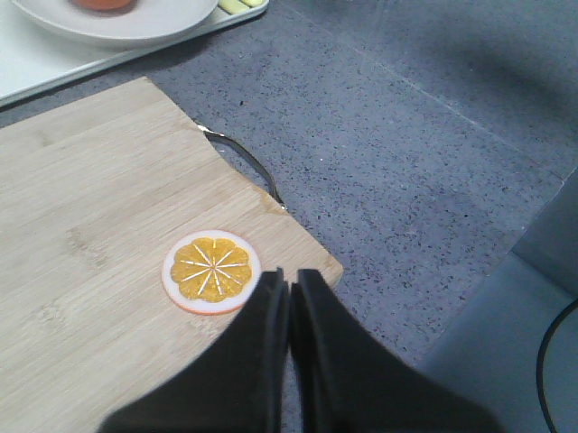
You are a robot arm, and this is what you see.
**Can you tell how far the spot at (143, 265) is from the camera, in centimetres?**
27 cm

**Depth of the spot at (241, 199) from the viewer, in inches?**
12 in

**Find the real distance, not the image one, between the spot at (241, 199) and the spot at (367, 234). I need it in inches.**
4 in

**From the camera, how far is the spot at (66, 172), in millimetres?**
306 mm

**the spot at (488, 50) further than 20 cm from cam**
yes

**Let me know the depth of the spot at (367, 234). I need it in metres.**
0.32 m

